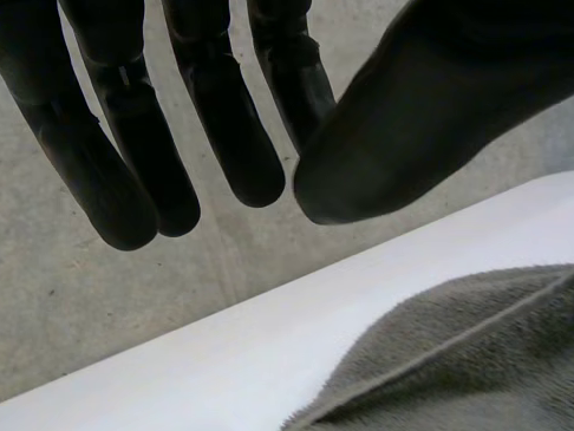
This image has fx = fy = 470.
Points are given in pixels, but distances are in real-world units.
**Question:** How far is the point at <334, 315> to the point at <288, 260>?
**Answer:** Roughly 19.7cm in a straight line.

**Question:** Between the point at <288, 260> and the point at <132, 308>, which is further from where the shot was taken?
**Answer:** The point at <288, 260>, it's more distant.

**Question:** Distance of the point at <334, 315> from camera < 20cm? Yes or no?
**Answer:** No

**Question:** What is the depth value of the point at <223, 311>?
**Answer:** Its depth is about 60.1cm.

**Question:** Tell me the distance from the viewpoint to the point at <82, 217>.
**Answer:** Maybe 54.1cm.

